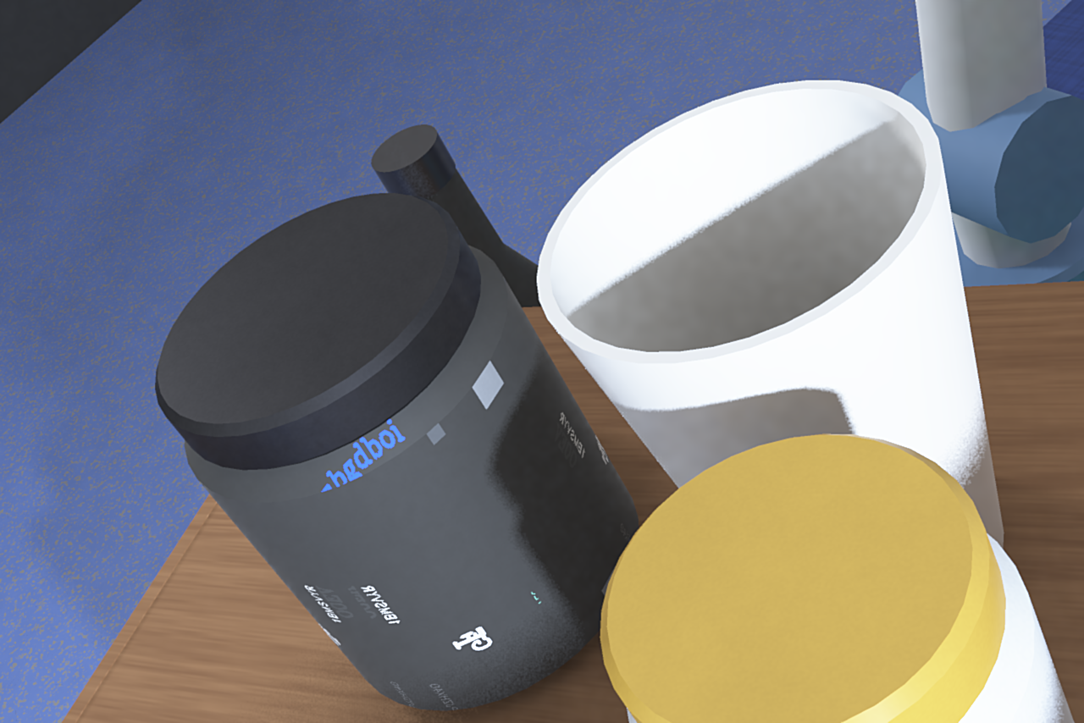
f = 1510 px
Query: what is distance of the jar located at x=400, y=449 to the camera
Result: ~32.4 centimeters
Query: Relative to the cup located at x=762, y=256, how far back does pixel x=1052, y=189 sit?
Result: ~41.3 centimeters
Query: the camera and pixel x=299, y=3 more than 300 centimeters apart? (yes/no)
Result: yes
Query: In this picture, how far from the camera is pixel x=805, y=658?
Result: ~22.1 centimeters
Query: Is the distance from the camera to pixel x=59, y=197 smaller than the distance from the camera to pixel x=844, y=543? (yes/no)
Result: no
